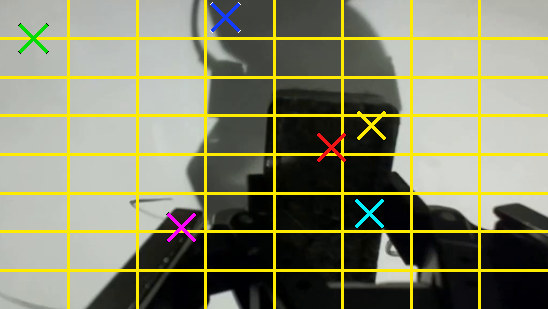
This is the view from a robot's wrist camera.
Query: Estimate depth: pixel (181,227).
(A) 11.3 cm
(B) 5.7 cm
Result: A
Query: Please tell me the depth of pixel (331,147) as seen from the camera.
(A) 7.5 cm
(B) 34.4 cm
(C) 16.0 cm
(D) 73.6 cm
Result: C
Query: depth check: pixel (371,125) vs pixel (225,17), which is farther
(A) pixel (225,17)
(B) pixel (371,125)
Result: A
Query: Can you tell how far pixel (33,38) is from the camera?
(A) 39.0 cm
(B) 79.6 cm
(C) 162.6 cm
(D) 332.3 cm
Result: A
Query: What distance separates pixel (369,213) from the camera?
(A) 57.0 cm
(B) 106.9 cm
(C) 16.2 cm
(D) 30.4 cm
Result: C
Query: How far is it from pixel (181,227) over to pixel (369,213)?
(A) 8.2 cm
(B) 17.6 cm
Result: A
